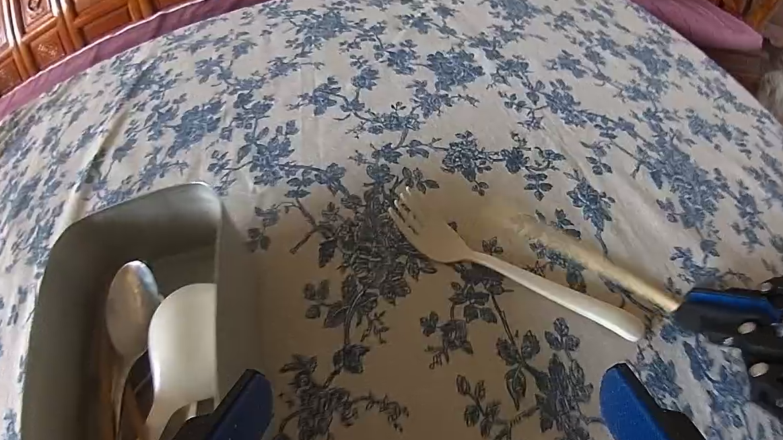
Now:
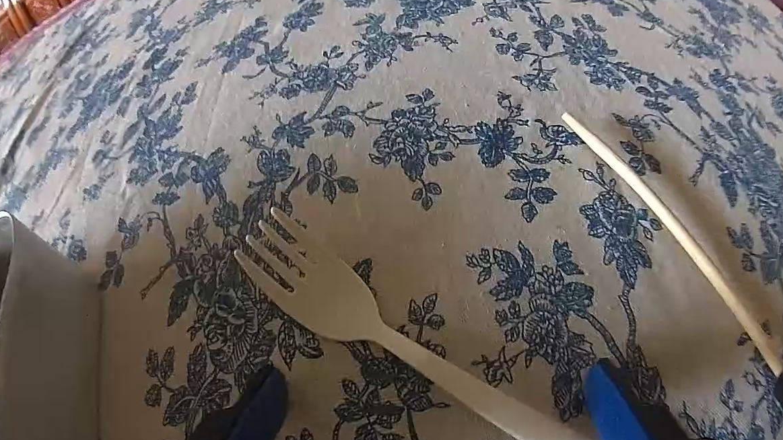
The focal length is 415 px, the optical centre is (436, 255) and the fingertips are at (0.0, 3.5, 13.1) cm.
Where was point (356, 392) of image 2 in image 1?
[460, 288]
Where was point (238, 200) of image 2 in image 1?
[359, 193]
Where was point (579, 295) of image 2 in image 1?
[573, 235]
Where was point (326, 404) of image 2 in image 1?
[443, 297]
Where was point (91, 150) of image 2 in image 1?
[204, 163]
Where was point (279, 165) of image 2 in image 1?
[383, 173]
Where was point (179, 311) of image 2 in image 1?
[328, 258]
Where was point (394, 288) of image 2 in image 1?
[472, 234]
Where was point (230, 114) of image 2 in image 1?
[334, 142]
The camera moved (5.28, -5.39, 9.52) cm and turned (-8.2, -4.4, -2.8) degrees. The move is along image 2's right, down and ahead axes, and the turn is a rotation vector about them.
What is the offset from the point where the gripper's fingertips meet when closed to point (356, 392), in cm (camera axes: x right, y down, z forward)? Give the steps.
Same point in image 1: (460, 288)
Lens distortion: small
Corrected for the turn = (460, 288) rotated by (8.2, 4.4, 2.8) degrees = (492, 230)
Shift in y = 230 − 392 = -162 px
Pixels from centre = 230 − 255 = -25 px
Depth = (focal length × move down − pixels from centre × move ahead) / shift = (415 × (-5.39) − (-25) × 9.52) / (-162) = (-2236.85 − (-238)) / (-162) = -1998.85 / (-162) = 12.3 cm
Right of the camera ≈ -2.5 cm
Down from the camera ≈ 4.3 cm
From the fingertips = (right, down, depth) − fingertips = (-2.5, 4.3, 12.3) − (0.0, 3.5, 13.1) = (-2.5, 0.8, -0.8) cm
Would closing now pinch that exact spot? maybe
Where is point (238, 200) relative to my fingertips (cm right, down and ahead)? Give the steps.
Same point in image 1: (359, 193)
Lens distortion: too large to triangulate
Depth by eye ≈ 15.1 cm
Right of the camera ≈ -7.9 cm
Down from the camera ≈ -2.2 cm
From the fingertips = (right, down, depth) − fingertips = (-7.9, -2.2, 15.1) − (0.0, 3.5, 13.1) = (-7.9, -5.7, 2.0) cm
Would closing now pinch that exact spot? no
